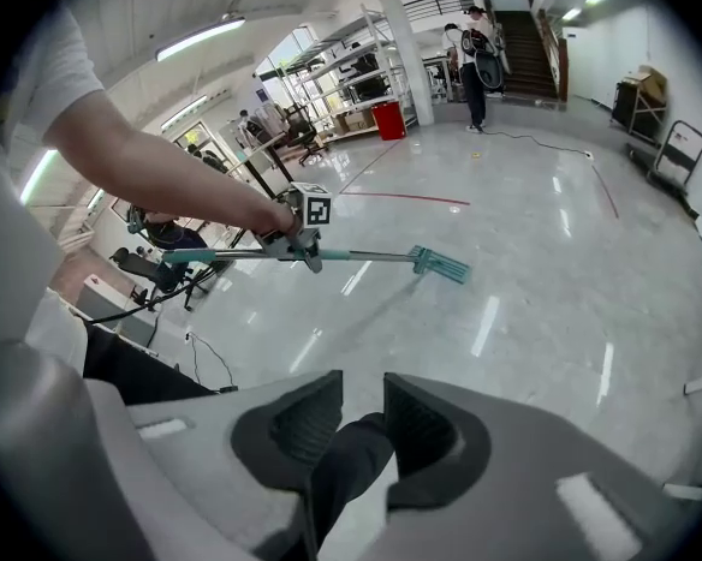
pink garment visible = no
the mop at pixel 442,264 distance from lens = 80.5 cm
closer to viewer the spot at pixel 444,296 vs the spot at pixel 402,222 = the spot at pixel 444,296
the red bin range from camera = 178.4 cm
